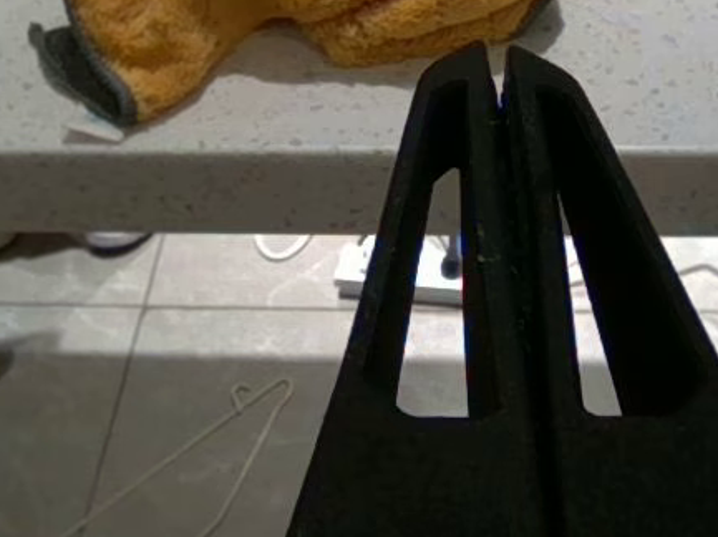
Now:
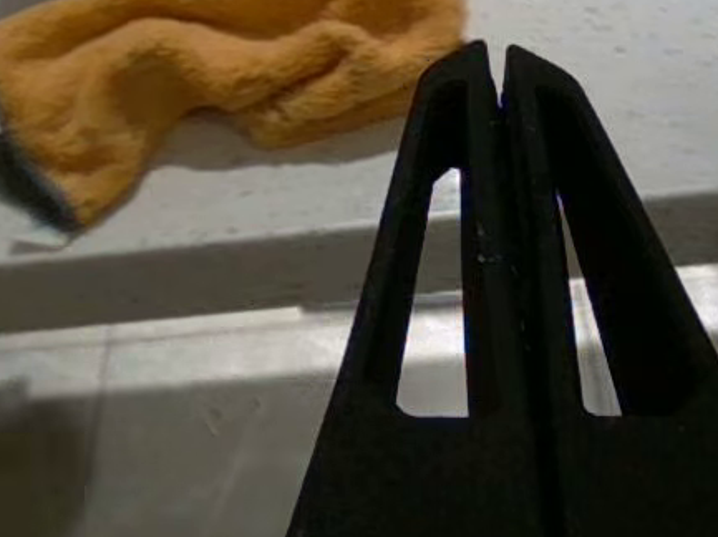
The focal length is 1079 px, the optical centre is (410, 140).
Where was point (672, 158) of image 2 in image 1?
out of view
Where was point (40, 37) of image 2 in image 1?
out of view
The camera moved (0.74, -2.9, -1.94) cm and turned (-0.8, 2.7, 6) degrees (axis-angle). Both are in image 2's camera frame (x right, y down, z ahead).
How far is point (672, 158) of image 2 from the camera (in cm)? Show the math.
In image 1: out of view, so can't triangulate
Depth by eye ~ 36.2 cm
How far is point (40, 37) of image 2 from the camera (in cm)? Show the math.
In image 1: out of view, so can't triangulate
Depth by eye ~ 36.8 cm
